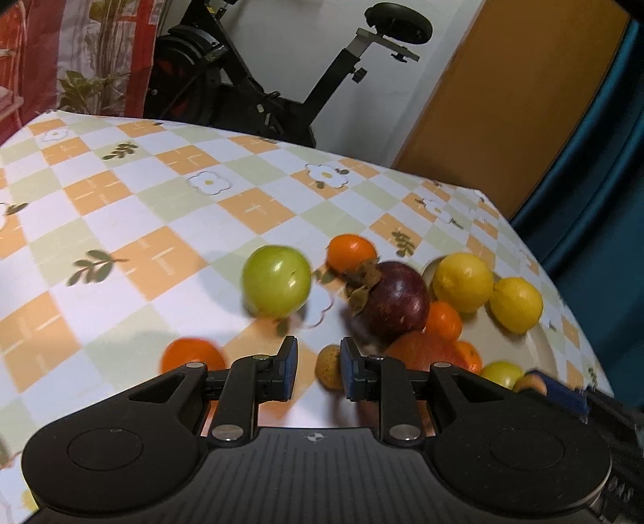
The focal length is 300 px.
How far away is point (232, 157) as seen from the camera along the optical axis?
0.326m

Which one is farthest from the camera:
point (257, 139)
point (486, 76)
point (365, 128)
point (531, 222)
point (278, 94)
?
point (365, 128)

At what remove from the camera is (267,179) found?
31.8 cm

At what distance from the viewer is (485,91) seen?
462 mm

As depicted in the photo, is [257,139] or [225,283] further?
[257,139]

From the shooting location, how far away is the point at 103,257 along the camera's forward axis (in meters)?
0.180

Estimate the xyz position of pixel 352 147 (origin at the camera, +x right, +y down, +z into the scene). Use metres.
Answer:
(0.154, -0.533, 1.212)

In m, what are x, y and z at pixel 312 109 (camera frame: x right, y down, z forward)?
(-0.016, -0.527, 0.881)

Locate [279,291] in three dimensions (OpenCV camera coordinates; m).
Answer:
(-0.022, 0.011, 0.178)

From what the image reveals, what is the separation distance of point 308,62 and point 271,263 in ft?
3.802

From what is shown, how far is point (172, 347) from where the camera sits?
0.133 meters

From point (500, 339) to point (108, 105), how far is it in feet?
3.629

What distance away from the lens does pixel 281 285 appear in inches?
7.01

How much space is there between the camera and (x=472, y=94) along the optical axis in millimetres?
476

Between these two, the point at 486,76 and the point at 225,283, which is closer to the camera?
the point at 225,283

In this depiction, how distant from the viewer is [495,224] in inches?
19.81

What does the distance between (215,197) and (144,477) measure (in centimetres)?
26.0

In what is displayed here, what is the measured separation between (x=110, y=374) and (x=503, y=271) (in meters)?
0.465

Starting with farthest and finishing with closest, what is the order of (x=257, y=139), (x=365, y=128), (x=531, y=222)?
1. (x=365, y=128)
2. (x=531, y=222)
3. (x=257, y=139)

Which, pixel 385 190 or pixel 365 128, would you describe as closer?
pixel 385 190

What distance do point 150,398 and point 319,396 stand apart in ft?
0.400

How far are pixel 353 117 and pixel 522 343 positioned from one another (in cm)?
111.2

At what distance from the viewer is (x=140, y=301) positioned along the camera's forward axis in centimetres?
17.1
